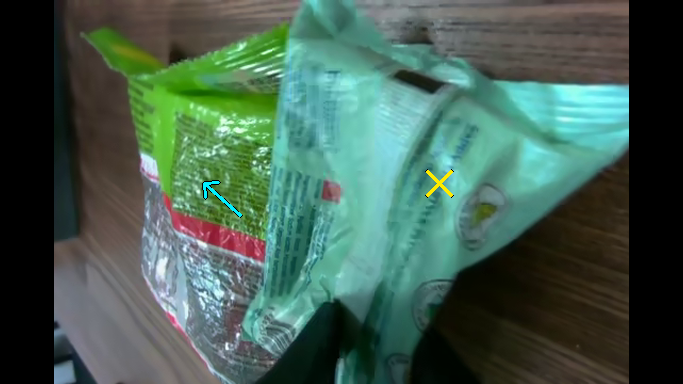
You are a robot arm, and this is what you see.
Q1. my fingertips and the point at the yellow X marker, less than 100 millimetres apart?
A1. yes

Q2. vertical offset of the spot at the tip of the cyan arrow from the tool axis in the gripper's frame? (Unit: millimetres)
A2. 20 millimetres up

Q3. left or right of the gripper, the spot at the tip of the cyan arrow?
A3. left

